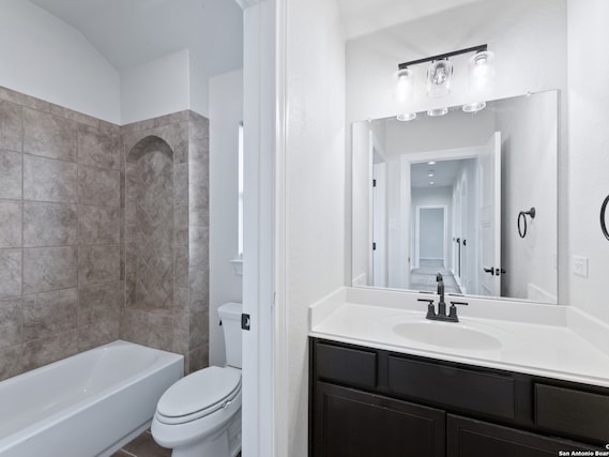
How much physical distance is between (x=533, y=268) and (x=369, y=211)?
888 millimetres

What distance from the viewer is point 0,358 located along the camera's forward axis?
164 cm

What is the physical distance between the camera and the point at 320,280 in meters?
1.34

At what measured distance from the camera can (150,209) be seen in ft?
7.57

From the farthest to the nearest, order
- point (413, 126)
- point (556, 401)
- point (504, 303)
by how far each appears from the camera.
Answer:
point (413, 126) → point (504, 303) → point (556, 401)

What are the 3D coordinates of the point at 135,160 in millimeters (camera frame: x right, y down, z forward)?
(-1466, -594, 2357)

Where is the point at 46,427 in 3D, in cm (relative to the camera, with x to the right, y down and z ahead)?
(-123, 95, 130)

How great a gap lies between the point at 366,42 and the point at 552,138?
3.84 feet

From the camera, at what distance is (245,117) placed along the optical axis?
1.00 metres

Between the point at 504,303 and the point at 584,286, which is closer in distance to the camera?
the point at 584,286

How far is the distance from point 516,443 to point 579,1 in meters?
1.82

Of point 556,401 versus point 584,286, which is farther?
point 584,286

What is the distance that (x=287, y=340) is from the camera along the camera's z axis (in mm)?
1019

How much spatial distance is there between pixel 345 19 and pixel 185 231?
1.77 m

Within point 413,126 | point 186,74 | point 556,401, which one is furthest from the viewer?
point 186,74

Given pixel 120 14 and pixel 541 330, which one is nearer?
pixel 541 330

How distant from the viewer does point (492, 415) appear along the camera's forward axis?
92 centimetres

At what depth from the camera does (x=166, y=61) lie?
2095mm

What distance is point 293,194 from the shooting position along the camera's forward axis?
3.53 feet

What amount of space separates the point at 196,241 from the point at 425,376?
1.73 metres

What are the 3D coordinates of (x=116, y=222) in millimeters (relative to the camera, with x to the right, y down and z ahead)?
(-1606, -55, 2320)

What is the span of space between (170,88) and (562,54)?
243 cm

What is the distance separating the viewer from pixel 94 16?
6.27ft
